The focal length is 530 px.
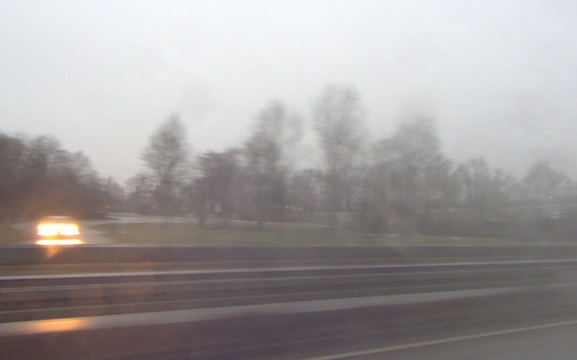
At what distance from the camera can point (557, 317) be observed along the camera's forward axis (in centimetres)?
933

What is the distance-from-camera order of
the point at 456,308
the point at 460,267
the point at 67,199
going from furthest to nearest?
1. the point at 67,199
2. the point at 460,267
3. the point at 456,308

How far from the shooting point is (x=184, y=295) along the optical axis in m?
6.15

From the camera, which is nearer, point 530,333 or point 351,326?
point 351,326

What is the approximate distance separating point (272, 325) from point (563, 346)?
354 cm

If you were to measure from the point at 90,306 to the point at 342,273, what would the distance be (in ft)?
13.3

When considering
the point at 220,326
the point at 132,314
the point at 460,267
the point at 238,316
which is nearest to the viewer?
the point at 132,314

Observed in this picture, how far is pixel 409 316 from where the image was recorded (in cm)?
823

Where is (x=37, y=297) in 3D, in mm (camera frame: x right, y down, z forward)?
(-2560, 1144, 5069)

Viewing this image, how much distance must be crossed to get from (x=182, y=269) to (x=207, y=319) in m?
0.90

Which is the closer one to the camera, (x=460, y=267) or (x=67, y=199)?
(x=460, y=267)

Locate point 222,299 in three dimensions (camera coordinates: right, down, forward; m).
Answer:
(-0.81, 1.41, 6.40)

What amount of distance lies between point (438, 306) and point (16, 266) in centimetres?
658

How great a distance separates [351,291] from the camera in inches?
310

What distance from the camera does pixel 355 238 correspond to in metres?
8.22

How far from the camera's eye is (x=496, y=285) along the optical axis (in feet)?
35.3

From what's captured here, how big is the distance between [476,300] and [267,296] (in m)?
5.31

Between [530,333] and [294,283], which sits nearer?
[294,283]

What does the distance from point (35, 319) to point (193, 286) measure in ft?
6.06

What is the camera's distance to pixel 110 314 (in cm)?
558

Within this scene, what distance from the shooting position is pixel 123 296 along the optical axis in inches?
223

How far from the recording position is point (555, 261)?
41.9 ft

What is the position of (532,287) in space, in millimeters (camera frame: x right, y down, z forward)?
(4922, 2141, 11584)
